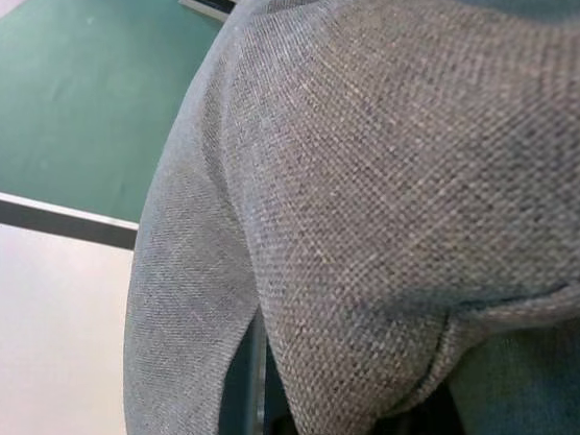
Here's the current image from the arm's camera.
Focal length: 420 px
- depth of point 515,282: 5.3 cm
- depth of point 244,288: 11.6 cm
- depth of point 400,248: 5.5 cm
